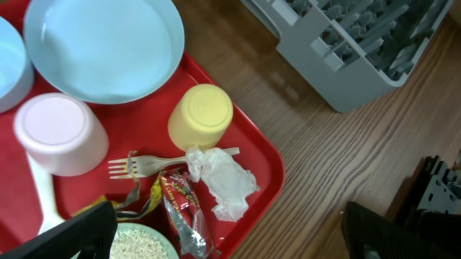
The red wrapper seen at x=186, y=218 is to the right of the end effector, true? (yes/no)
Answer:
no
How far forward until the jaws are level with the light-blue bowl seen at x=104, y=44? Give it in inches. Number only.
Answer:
10
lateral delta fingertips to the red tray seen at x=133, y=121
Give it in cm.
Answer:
left by 13
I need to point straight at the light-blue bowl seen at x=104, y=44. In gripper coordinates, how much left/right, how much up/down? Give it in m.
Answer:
left by 0.17, then up by 0.04
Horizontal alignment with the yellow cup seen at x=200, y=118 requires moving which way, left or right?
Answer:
left
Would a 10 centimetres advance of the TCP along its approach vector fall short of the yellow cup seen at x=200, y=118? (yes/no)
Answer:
yes
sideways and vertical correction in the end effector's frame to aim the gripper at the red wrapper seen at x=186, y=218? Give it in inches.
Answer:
left by 2, then down by 5
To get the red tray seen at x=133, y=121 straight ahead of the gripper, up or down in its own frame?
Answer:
down
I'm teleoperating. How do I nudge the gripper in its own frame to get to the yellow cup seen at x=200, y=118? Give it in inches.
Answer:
left by 1, then down by 1, then forward by 6
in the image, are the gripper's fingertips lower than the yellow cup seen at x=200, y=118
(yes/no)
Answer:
yes
